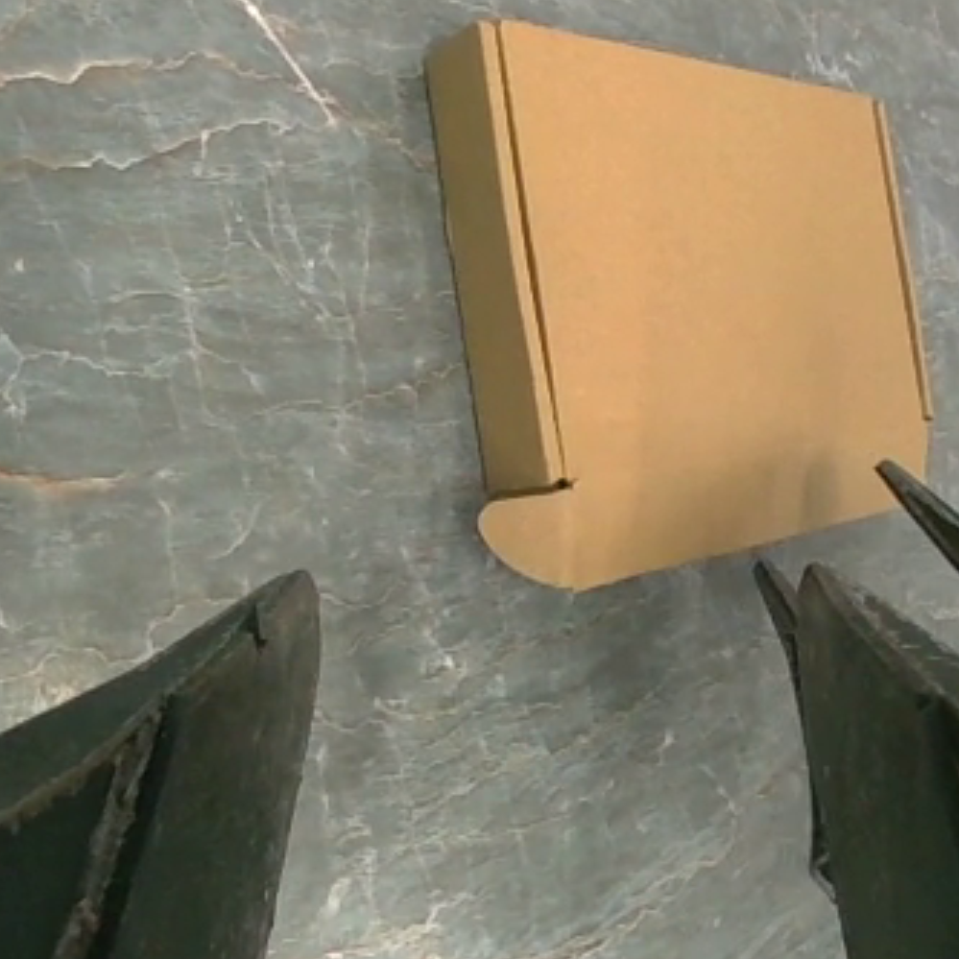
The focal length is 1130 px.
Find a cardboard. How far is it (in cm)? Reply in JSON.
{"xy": [678, 240], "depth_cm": 35.3}
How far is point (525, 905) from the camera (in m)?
0.326
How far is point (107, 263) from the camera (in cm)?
26.4
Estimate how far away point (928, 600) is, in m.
0.488
